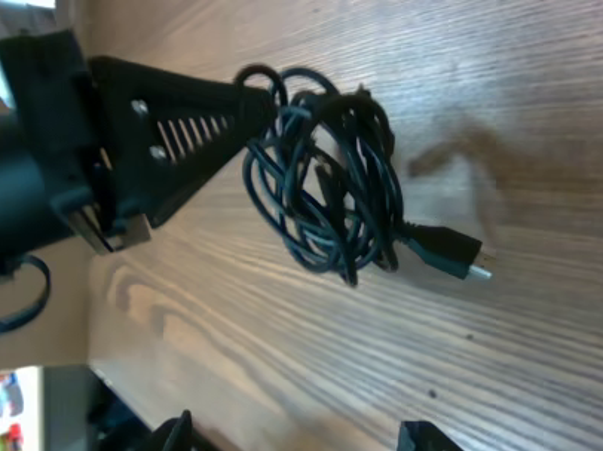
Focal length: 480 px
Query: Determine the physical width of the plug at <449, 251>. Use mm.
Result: 21 millimetres
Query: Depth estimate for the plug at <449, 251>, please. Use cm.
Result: 24.7 centimetres
